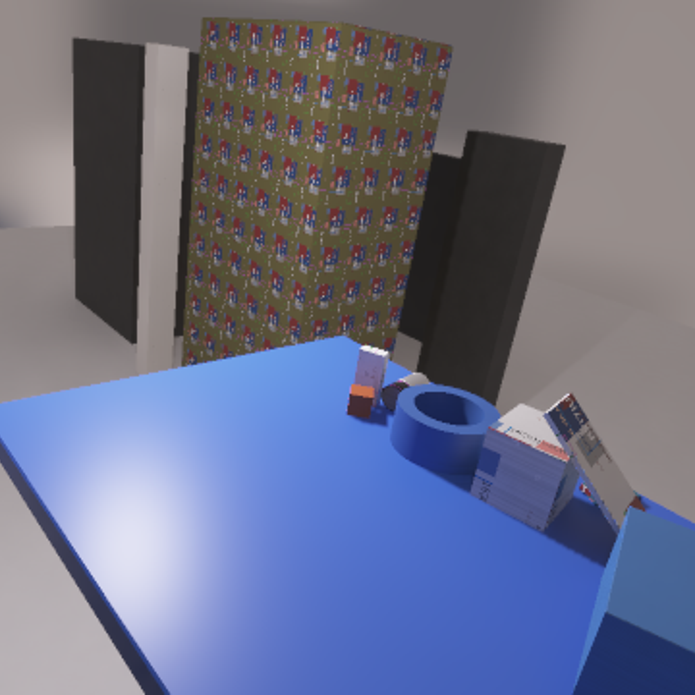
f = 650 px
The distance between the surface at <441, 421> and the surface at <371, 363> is 10.4 cm.
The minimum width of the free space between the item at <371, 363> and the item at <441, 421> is 4.2 cm.
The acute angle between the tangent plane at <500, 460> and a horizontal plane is 90°.
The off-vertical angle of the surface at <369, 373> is 1°.
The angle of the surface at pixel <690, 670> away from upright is 0°.
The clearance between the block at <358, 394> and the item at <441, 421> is 3.1 cm.
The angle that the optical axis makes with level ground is 22°.
